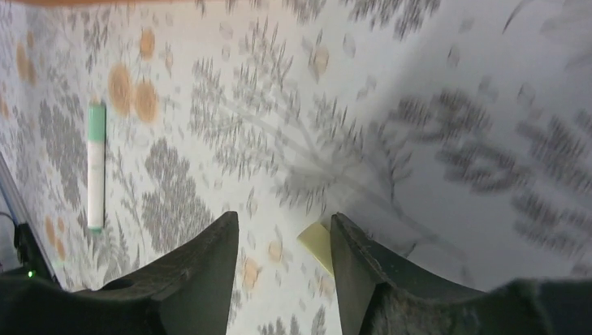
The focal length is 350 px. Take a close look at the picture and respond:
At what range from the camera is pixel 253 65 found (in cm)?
17.4

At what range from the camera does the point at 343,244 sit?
0.362 feet

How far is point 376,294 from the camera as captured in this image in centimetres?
7.1

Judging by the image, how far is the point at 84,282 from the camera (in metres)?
0.391

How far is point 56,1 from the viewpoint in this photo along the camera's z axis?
286 mm

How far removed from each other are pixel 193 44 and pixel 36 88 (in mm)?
327

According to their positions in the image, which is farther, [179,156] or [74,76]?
[74,76]

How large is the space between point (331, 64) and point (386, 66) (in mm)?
25

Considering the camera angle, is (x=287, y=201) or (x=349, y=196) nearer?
(x=349, y=196)

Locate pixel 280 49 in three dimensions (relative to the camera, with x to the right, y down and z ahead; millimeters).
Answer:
(-7, -54, 162)

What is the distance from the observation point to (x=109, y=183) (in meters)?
0.306

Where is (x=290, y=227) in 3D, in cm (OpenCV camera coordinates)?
(-0.3, 2.9, 17.2)

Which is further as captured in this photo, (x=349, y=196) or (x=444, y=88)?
(x=349, y=196)

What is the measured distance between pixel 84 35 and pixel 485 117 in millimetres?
323

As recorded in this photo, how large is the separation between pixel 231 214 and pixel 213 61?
9.7cm

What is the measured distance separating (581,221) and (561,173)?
14mm

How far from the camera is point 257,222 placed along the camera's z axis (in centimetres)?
18.7

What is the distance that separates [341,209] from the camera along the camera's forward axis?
15.1 centimetres

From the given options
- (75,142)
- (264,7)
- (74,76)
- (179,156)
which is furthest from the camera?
(75,142)

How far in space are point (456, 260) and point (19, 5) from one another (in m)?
0.527

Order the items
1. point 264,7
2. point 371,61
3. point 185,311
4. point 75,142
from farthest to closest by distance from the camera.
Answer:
point 75,142
point 264,7
point 371,61
point 185,311

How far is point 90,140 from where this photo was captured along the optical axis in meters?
0.294

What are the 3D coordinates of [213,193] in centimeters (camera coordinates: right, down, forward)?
(-4.9, 1.6, 20.8)
